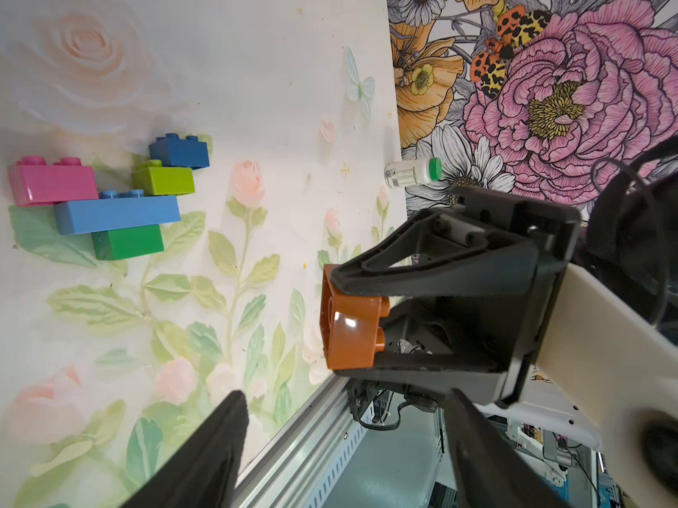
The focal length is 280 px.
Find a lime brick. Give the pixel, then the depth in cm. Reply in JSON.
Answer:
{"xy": [164, 180], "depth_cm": 21.9}

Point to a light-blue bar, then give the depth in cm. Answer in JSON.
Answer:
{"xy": [118, 213], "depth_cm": 19.4}

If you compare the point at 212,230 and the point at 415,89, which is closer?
the point at 212,230

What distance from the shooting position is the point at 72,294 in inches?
7.88

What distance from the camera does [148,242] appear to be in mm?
210

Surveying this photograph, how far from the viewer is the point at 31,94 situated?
0.18 meters

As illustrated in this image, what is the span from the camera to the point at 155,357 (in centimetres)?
24.2

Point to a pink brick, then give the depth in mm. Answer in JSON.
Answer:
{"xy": [53, 184], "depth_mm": 169}

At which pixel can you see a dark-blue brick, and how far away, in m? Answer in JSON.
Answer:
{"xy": [179, 150], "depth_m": 0.227}

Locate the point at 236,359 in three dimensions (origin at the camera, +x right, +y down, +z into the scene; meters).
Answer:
(-0.107, 0.102, 0.303)

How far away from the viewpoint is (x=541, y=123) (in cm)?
56.2

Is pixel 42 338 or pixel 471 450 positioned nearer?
pixel 471 450

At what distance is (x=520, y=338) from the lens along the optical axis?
0.421 feet

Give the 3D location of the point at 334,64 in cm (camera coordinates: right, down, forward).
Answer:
(-0.7, -28.0, 44.1)

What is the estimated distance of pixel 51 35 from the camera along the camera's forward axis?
0.19 m

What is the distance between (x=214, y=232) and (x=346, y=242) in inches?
9.02

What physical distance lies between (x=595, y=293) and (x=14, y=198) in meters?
0.31

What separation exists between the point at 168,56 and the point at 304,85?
7.08 inches

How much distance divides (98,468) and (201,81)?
1.003 ft

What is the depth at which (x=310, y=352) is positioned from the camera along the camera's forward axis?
399mm

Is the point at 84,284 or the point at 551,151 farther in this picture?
the point at 551,151
